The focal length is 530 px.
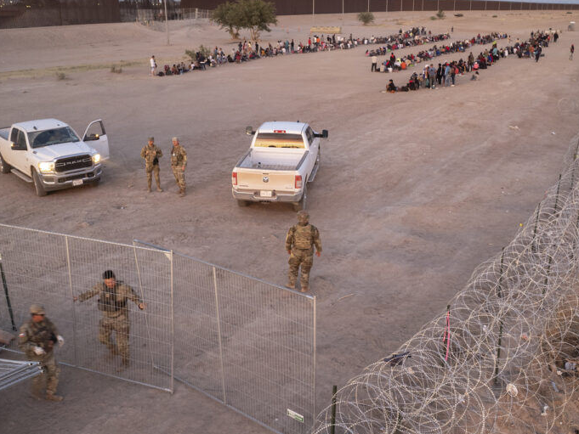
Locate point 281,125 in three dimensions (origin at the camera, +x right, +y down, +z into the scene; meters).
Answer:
(-0.20, -2.50, 14.26)

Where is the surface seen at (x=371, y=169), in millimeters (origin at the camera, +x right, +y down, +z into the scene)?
(2540, -1487, 16274)

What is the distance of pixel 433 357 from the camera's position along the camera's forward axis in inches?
255

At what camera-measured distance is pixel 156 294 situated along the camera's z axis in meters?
9.31

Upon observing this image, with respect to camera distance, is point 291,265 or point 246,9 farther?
point 246,9

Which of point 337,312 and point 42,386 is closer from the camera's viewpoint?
point 42,386

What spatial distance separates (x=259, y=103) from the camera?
1065 inches

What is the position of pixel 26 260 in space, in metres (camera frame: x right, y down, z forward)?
(-5.13, 0.84, 10.60)

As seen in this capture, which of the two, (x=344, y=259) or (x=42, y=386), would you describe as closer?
(x=42, y=386)

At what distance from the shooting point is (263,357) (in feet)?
25.0

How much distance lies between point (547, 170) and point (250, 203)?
9419 millimetres

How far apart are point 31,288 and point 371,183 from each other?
911cm

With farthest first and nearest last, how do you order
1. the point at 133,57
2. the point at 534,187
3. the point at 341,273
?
1. the point at 133,57
2. the point at 534,187
3. the point at 341,273

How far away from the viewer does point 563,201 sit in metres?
11.6

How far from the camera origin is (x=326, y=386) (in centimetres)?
701

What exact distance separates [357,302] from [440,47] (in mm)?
47737

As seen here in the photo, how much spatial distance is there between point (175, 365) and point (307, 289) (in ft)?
9.17

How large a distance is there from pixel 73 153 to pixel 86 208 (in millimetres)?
1766

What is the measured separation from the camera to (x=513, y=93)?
28772 mm

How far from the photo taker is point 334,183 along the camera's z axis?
15067mm

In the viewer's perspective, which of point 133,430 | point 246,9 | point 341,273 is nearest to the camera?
point 133,430

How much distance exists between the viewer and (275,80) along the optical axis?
115ft

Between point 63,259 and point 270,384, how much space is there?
5542 millimetres
